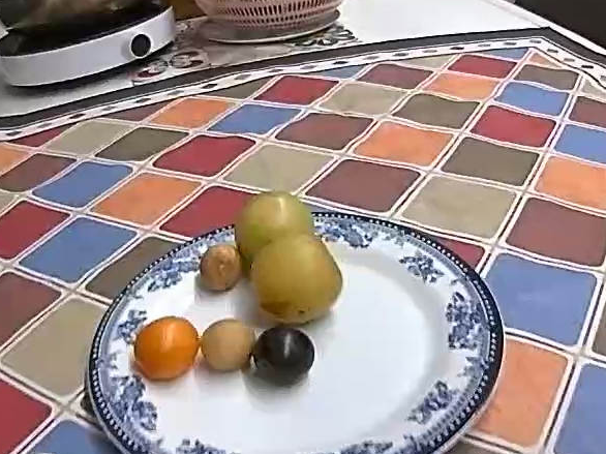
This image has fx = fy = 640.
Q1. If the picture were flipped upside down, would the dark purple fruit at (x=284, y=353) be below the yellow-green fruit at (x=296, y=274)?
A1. no

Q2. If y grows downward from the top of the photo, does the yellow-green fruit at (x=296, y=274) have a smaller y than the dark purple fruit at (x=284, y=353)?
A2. yes

